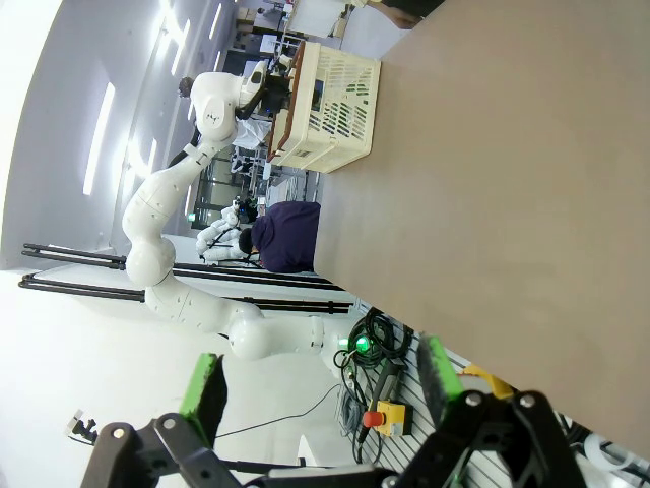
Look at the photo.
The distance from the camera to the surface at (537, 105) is 35 cm.
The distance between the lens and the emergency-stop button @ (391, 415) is 75 cm.
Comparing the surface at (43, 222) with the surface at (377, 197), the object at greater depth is the surface at (43, 222).
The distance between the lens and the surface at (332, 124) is 80 cm.
